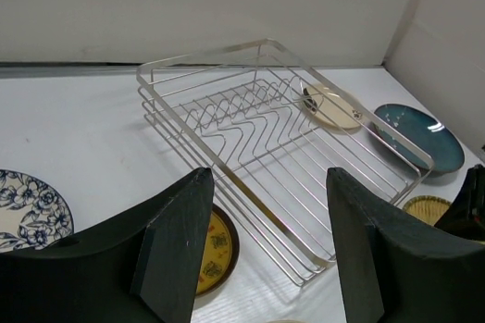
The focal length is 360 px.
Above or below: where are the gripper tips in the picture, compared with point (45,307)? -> above
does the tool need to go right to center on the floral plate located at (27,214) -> nope
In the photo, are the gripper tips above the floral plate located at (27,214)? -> yep
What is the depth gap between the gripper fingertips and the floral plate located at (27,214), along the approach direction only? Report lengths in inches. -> 4.5
